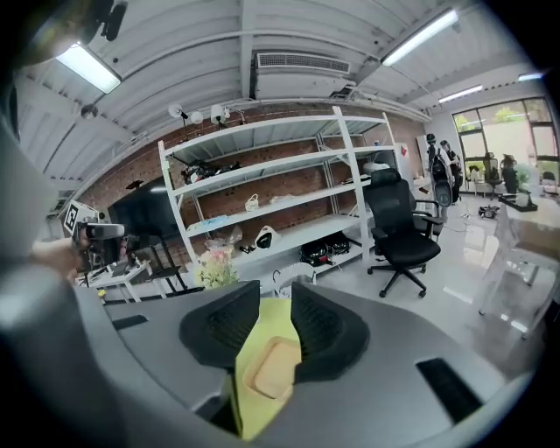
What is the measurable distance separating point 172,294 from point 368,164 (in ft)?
12.947

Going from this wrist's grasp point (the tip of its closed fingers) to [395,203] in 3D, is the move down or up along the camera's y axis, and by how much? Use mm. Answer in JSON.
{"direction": "up", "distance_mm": 230}

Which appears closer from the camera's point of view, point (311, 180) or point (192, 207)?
point (192, 207)

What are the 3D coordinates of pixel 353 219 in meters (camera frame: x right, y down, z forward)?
(0.990, -0.013, 1.595)

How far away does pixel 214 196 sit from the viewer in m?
1.802

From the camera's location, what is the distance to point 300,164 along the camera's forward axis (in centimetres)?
170.5

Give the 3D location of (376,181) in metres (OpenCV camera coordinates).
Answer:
(1.062, -0.414, 1.193)

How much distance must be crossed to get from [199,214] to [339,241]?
1.975m

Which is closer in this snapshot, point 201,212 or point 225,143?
point 225,143

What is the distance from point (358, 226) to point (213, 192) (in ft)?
8.456

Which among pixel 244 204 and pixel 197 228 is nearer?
pixel 197 228

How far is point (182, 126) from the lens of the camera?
1.500 meters

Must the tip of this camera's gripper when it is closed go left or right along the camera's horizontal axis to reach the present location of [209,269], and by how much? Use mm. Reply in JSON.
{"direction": "left", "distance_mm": 202}

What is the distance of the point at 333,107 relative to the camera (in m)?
1.242

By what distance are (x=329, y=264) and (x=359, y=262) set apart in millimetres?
481

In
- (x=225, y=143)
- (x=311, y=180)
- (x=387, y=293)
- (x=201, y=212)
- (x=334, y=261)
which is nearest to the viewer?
(x=387, y=293)

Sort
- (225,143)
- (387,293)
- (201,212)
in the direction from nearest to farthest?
(387,293) < (225,143) < (201,212)

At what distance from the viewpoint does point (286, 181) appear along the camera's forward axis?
77.14 inches

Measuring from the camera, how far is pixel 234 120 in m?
1.657

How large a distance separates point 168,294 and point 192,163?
89.72 inches

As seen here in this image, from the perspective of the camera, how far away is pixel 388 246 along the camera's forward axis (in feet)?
3.305

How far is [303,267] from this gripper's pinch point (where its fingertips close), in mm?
1315

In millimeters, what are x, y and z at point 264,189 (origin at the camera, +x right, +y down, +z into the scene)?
(-188, -456, 1922)

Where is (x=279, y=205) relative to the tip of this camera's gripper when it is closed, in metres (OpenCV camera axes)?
(0.028, -0.203, 1.202)

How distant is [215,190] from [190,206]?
444 mm

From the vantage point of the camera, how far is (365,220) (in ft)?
5.045

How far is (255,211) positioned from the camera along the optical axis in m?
1.276
